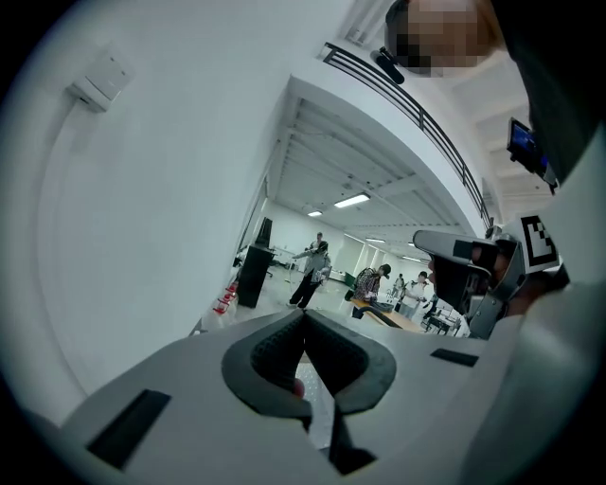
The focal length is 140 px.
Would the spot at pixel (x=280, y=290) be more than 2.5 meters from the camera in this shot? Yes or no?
yes
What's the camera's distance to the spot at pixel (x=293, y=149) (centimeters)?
230.9 centimeters
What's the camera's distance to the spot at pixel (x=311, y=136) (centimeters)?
183.6 centimeters
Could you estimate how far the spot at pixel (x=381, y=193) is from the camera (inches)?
96.3 inches
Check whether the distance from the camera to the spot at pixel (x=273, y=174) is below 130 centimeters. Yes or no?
no
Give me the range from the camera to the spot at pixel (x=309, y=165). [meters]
2.704 meters
